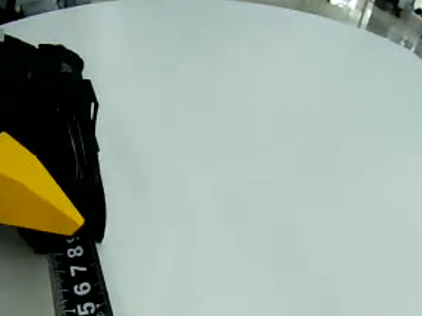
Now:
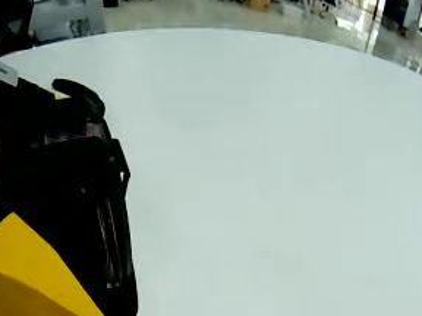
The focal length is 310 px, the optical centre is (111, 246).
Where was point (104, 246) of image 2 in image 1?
[80, 160]
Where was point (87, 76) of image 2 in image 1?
[70, 43]
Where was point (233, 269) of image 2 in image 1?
[201, 196]
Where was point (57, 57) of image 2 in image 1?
[42, 25]
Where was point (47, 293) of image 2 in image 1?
[31, 190]
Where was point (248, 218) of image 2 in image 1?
[215, 155]
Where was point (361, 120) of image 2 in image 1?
[334, 81]
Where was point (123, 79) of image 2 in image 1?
[105, 44]
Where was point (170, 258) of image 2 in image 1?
[143, 187]
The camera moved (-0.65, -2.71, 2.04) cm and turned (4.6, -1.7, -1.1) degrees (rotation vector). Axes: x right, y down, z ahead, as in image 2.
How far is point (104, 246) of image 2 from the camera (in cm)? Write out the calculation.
In image 1: (80, 160)
Lens distortion: small
Corrected for the turn = (80, 160) rotated by (-4.6, 1.7, 1.1) degrees = (91, 186)
Parallax in y = 186 - 246 = -60 px
Pixels from centre = 186 - 246 = -60 px
Depth = (focal length * move down - pixels from centre * move ahead) / parallax = (310 * (-2.71) - (-60) * 2.04) / (-60) = (-840.1 - (-122.4)) / (-60) = -717.7 / (-60) = 12.0 cm
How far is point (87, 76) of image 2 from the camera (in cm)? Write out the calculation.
In image 1: (70, 43)
Lens distortion: too large to triangulate
Depth: about 29.2 cm
